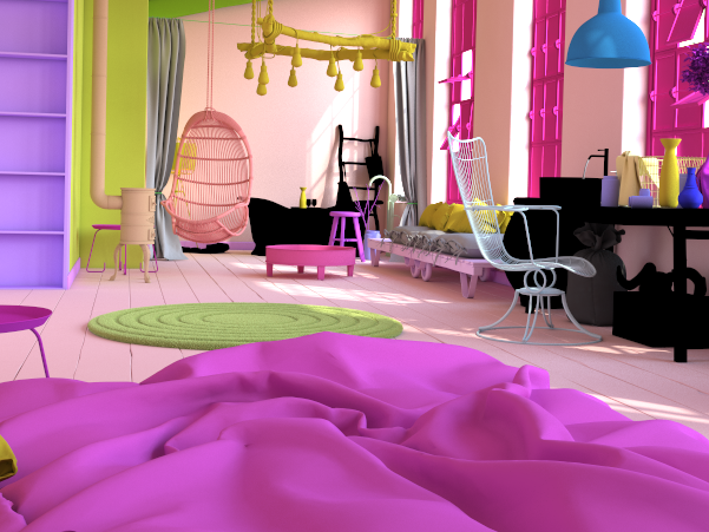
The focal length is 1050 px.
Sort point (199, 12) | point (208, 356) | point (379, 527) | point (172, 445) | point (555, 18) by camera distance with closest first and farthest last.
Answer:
point (379, 527), point (172, 445), point (208, 356), point (555, 18), point (199, 12)

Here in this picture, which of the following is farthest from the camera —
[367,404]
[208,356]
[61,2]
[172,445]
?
[61,2]

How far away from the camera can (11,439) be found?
78.4 inches

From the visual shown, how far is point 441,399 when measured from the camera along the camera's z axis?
2327 millimetres

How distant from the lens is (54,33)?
8551mm

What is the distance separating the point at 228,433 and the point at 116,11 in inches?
366

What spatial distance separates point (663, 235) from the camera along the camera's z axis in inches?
275

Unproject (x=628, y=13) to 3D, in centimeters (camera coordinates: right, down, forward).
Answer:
(200, -185, 752)

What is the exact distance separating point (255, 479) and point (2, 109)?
7419mm

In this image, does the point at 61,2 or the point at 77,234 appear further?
the point at 77,234

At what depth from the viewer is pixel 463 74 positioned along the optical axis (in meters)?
12.4

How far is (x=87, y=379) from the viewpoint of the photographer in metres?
4.70

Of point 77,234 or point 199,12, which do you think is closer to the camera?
point 77,234

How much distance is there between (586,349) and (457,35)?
7.04m

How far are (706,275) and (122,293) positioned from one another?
14.6ft

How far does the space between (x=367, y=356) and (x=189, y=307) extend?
4.49 metres

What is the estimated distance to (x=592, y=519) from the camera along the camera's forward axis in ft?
5.02

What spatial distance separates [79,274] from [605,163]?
5.19 metres

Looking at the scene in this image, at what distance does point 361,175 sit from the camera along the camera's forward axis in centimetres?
1451

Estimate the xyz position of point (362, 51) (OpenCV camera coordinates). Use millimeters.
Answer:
(80, -2068, 9991)

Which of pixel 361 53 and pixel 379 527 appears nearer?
pixel 379 527

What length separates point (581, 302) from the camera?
6978mm

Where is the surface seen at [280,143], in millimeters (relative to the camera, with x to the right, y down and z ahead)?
(-1010, -1674, 14233)
